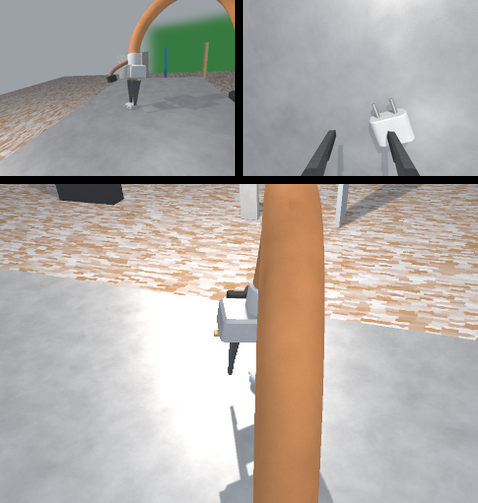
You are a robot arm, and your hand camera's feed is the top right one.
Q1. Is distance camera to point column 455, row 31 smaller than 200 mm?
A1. Yep

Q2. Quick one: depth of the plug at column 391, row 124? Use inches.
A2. Roughly 4.2 in

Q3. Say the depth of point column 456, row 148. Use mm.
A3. Roughly 117 mm

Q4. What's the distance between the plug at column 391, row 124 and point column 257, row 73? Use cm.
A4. Roughly 18.8 cm

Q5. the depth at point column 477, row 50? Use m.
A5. Roughly 0.096 m

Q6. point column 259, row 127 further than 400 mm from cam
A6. Nope

